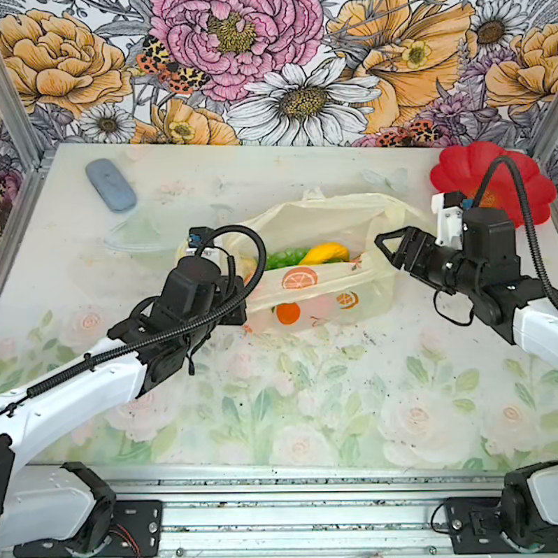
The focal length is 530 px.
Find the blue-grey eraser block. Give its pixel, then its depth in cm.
(112, 187), 113.0 cm
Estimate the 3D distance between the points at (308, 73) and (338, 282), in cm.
47.5
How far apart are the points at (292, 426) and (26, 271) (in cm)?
60.1
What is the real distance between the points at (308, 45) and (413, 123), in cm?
32.9
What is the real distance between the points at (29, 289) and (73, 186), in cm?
27.7
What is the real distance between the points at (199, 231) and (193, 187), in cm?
42.6
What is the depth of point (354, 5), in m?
1.000
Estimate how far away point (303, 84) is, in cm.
113.3
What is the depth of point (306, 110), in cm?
119.3
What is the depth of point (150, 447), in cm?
83.0
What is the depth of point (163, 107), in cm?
117.9
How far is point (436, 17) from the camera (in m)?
1.020
